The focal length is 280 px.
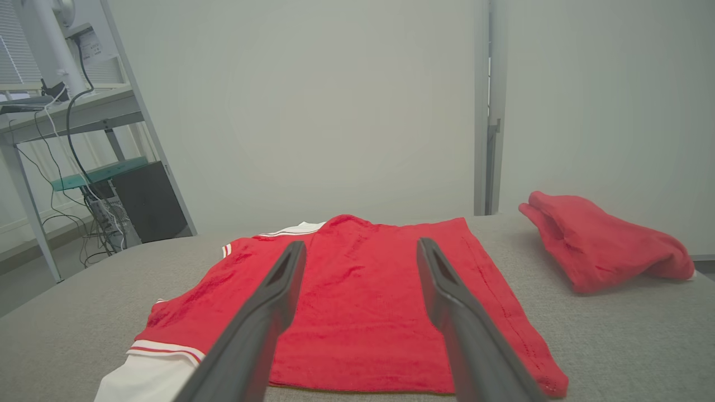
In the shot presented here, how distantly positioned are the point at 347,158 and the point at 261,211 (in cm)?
34.5

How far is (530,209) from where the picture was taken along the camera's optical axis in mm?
364

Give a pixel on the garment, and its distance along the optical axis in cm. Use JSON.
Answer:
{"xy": [363, 301], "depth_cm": 31.1}

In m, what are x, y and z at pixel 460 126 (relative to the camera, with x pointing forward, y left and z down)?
(0.698, -0.260, -0.245)

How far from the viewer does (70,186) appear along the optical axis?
1.179 meters

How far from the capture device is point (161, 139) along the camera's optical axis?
859 mm

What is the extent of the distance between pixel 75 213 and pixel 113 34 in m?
2.306

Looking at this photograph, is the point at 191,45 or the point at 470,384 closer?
the point at 470,384

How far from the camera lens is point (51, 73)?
0.991m

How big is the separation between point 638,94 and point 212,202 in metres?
1.192

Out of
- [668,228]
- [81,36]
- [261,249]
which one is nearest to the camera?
[261,249]

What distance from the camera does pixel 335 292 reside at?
12.94 inches

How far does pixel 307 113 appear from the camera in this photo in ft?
2.460

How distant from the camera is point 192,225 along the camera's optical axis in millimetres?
987

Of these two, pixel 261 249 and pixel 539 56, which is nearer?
pixel 261 249

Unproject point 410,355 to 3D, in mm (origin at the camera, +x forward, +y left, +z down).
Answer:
(238, -46, 115)

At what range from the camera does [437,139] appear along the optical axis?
2.362ft

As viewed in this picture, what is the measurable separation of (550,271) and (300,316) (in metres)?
0.291
